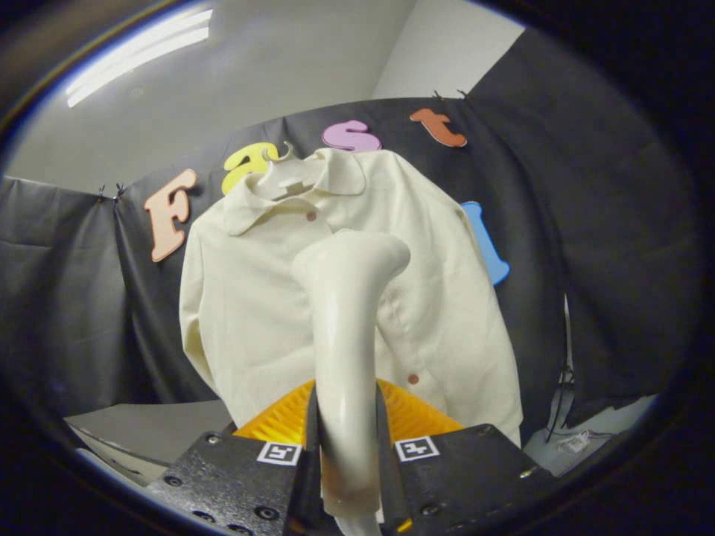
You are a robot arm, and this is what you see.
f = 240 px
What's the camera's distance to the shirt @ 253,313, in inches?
11.1
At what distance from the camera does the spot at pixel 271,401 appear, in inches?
9.6
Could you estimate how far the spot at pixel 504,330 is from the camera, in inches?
11.0
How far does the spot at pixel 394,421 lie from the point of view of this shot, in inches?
3.4
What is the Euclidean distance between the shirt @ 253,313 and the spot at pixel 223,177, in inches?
27.2
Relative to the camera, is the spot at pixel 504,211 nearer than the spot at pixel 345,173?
no
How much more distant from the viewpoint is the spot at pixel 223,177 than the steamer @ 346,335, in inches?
22.9
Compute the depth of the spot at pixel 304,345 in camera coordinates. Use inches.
10.8
